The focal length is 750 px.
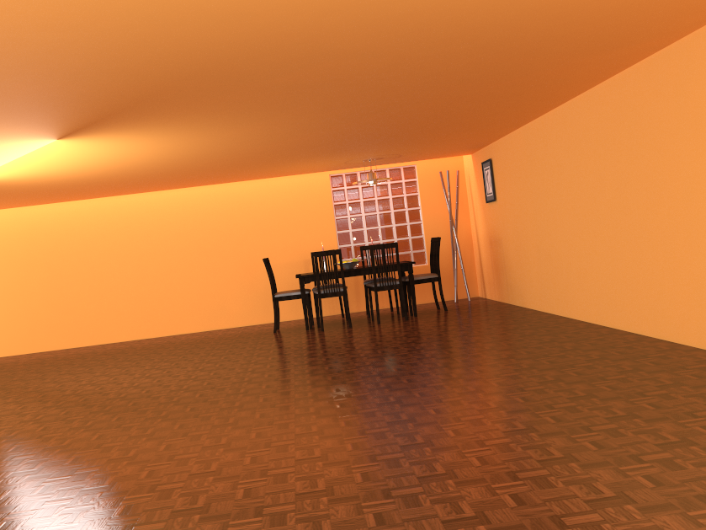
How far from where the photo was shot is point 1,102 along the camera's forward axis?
3595 mm

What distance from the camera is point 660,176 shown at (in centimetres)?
450

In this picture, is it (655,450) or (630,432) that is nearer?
(655,450)

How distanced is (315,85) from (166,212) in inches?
209

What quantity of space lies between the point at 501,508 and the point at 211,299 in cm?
720

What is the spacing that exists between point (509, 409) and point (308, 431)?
0.91 m

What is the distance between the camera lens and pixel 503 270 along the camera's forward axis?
809cm

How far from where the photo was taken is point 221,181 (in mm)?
8397

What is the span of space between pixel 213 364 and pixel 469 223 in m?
4.38

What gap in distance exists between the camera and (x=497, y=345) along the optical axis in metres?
5.28

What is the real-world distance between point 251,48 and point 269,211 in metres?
5.90

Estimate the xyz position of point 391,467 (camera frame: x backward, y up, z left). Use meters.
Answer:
(-2.71, -0.74, -0.14)

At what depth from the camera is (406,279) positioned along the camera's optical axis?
795 cm

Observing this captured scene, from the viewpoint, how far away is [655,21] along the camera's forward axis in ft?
12.0

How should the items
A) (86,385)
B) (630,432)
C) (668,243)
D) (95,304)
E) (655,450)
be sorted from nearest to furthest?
(655,450)
(630,432)
(668,243)
(86,385)
(95,304)

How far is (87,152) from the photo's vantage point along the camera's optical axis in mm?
5360

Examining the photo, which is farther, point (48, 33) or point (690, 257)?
point (690, 257)

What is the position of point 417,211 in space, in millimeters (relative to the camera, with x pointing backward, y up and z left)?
(-9254, 665, -800)

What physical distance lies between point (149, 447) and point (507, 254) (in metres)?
5.19

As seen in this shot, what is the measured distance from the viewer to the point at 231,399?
14.4 feet

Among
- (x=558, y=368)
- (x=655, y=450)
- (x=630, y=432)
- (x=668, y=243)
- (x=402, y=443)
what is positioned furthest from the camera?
(x=668, y=243)

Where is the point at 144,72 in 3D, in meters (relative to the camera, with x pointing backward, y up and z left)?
(-3.38, 0.88, 0.95)

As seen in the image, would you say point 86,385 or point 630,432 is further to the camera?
point 86,385
